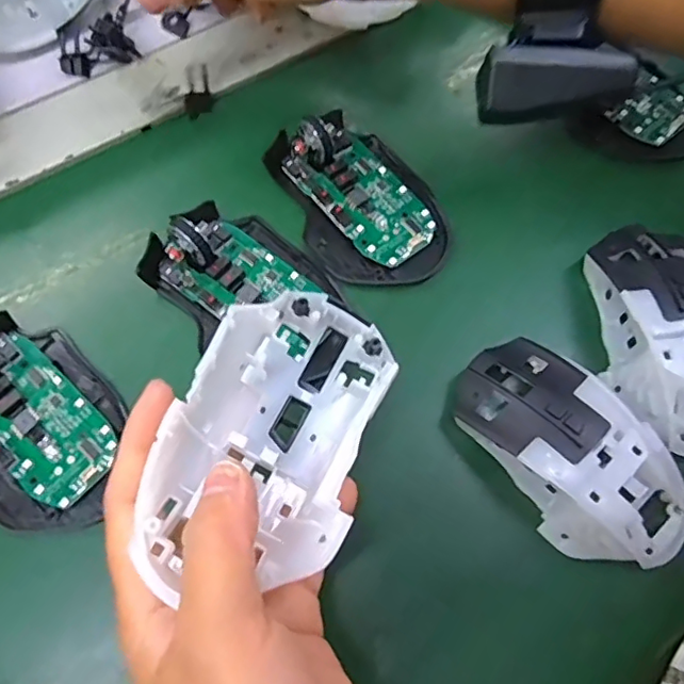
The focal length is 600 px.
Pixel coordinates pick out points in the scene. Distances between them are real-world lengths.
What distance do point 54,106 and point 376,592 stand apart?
330 mm

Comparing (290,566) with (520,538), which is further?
(520,538)

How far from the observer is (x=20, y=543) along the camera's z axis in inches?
10.36

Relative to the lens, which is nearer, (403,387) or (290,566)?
(290,566)

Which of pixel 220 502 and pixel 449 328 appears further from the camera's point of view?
pixel 449 328

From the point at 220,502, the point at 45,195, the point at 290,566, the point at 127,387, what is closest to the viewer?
the point at 220,502

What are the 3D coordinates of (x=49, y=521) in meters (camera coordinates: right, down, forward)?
(-0.129, 0.079, 0.264)

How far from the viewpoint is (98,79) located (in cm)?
36.7

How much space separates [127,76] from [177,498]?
0.286 meters

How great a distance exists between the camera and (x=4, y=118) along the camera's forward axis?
0.355 m

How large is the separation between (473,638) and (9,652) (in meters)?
0.193

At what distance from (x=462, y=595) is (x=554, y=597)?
39mm

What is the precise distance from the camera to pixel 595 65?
0.898 feet

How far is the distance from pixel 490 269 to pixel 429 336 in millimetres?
52

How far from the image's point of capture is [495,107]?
0.285 meters

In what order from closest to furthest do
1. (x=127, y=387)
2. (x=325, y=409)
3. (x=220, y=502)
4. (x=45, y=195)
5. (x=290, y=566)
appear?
(x=220, y=502) → (x=290, y=566) → (x=325, y=409) → (x=127, y=387) → (x=45, y=195)

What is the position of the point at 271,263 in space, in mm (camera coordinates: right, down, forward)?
(-37, -41, 310)

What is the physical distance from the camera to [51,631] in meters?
0.249

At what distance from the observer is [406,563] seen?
26.6cm

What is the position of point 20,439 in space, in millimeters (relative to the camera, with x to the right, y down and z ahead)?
(-147, 45, 273)

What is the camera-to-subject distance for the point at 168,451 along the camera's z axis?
0.189m

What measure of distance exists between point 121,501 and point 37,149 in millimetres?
251

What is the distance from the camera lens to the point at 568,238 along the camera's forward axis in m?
0.325
